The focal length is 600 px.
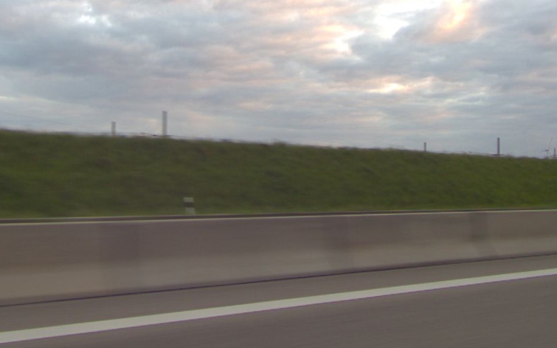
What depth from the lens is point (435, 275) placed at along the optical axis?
30.8 feet

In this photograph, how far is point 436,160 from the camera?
5185 centimetres

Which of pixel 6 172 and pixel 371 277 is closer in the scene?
pixel 371 277

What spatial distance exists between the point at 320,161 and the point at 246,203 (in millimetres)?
10575

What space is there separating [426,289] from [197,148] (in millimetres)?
30423

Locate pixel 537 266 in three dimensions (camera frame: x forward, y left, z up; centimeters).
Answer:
(1084, -427, -150)

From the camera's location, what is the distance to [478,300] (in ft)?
25.4

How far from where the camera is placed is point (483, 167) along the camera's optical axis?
5528 centimetres

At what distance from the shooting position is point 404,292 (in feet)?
26.3

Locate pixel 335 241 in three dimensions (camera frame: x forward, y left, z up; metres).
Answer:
(9.14, -0.82, -0.97)

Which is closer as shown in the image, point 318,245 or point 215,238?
point 215,238

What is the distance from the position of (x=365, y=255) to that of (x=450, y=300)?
189cm

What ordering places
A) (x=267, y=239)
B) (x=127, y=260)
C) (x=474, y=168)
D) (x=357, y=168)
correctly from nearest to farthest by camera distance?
(x=127, y=260), (x=267, y=239), (x=357, y=168), (x=474, y=168)

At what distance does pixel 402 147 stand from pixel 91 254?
46.3 m

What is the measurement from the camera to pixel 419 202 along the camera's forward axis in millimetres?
43397

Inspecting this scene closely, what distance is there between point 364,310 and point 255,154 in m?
33.5

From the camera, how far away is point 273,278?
8.15m

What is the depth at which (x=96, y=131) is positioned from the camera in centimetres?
3464

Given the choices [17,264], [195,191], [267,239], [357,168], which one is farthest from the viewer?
[357,168]

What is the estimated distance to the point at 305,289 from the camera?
25.4ft

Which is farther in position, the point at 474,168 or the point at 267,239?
the point at 474,168

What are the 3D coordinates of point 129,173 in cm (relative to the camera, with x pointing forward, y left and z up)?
(3183, 811, 3)

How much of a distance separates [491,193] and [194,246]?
4595cm
